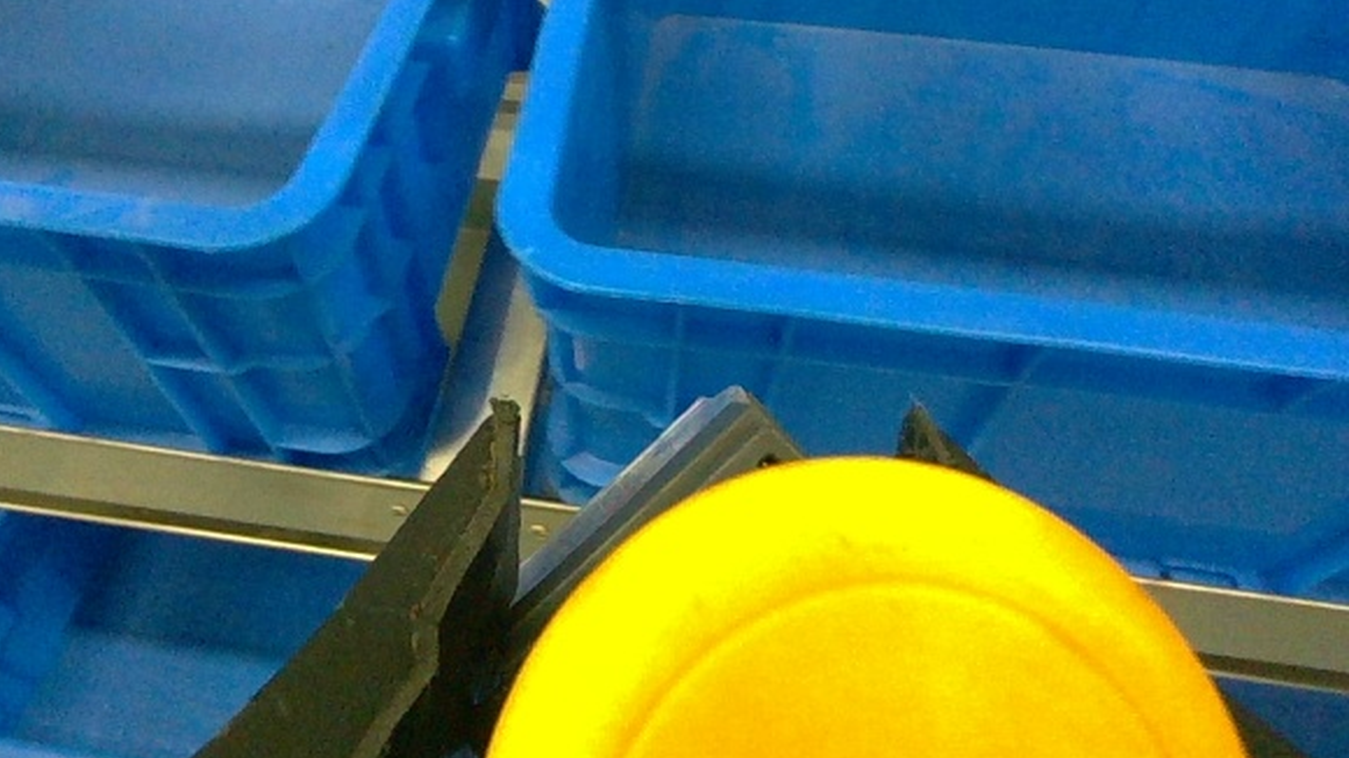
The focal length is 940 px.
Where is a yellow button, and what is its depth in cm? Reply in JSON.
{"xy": [824, 615], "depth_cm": 6.4}
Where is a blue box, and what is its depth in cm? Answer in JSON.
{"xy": [938, 101], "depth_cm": 51.4}
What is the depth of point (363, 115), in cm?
27.8
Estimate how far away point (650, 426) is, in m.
0.31
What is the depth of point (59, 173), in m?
0.48
